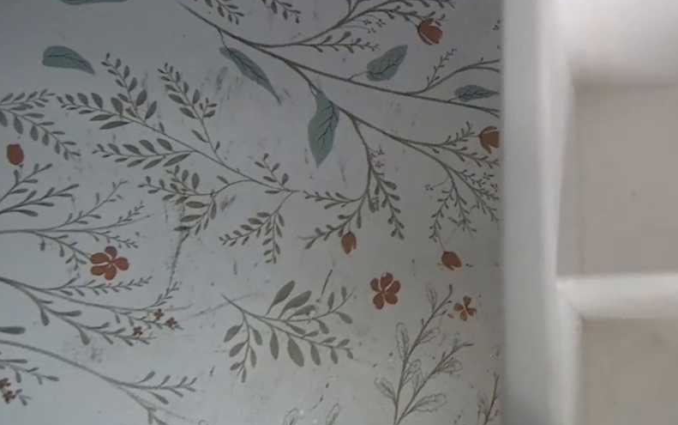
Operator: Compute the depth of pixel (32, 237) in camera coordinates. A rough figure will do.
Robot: Approximately 0.33 m.
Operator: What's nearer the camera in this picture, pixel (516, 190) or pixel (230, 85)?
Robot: Pixel (516, 190).
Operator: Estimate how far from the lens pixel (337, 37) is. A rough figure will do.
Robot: Approximately 0.35 m.
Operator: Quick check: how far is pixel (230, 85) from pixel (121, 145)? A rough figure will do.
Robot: Approximately 0.06 m.
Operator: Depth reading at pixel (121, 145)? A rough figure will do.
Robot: Approximately 0.34 m.
